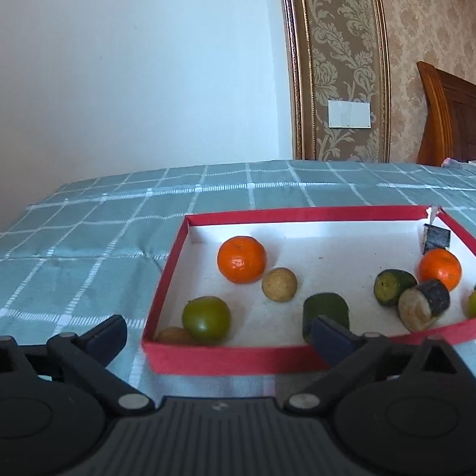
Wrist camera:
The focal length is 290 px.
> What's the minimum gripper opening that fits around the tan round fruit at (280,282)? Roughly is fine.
3 centimetres.
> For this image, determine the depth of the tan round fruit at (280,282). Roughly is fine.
22 centimetres.
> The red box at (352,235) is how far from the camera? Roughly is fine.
31 centimetres.
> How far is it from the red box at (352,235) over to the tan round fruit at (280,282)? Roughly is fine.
15 centimetres.
